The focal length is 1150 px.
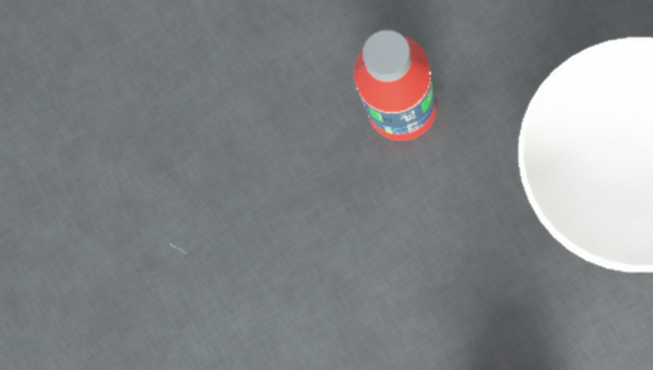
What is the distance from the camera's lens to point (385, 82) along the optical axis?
29.42 inches

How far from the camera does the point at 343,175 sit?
834 mm

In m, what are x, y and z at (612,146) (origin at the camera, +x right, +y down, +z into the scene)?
(0.202, -0.027, 0.804)

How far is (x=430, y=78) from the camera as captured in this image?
30.40 inches

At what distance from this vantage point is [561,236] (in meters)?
0.73

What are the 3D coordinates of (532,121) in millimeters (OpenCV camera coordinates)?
(139, -43, 767)

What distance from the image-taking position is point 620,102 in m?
0.80

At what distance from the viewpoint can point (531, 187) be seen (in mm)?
760

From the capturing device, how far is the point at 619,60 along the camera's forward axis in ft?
2.54

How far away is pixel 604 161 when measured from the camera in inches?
31.59
